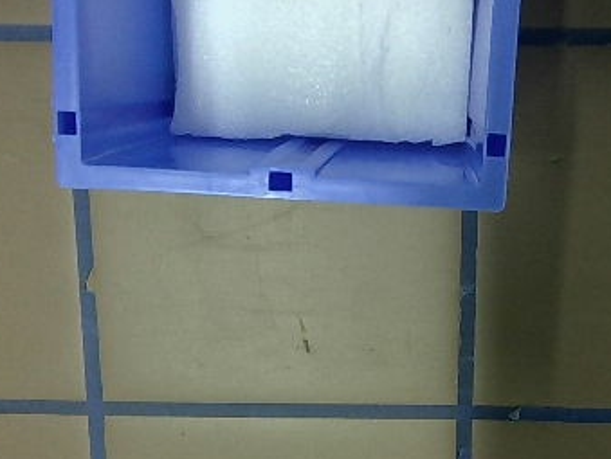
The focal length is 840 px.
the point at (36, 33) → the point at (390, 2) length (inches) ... 8.5
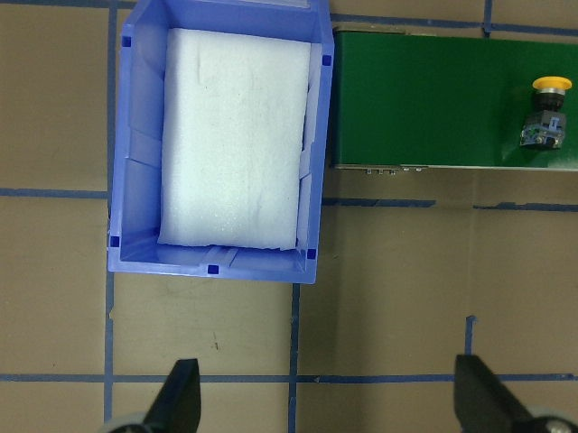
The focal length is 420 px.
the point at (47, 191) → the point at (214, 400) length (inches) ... 13.6
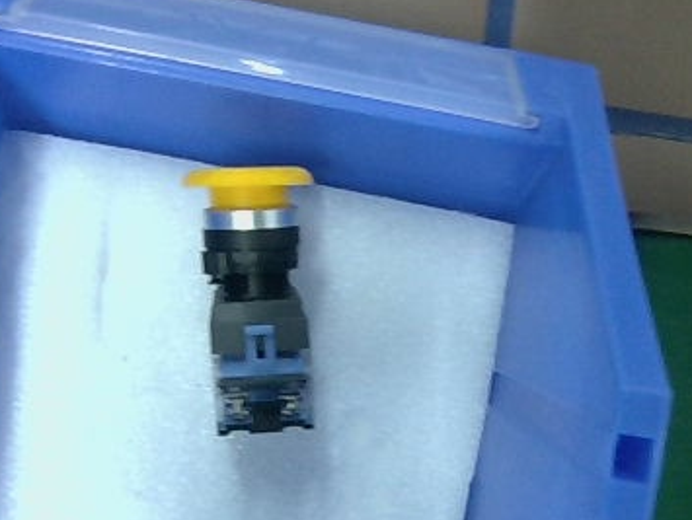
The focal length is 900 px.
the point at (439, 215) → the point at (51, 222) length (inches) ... 5.0
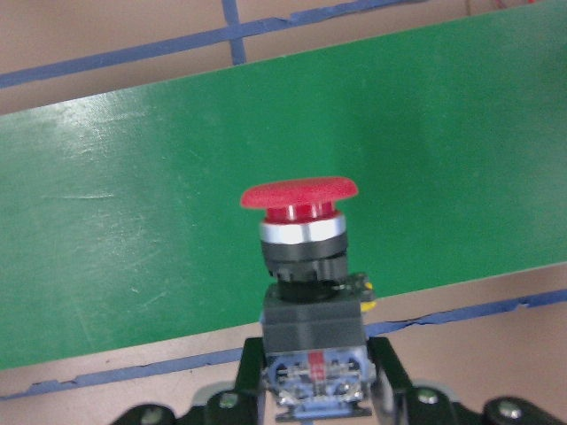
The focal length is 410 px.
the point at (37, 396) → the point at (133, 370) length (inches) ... 3.3
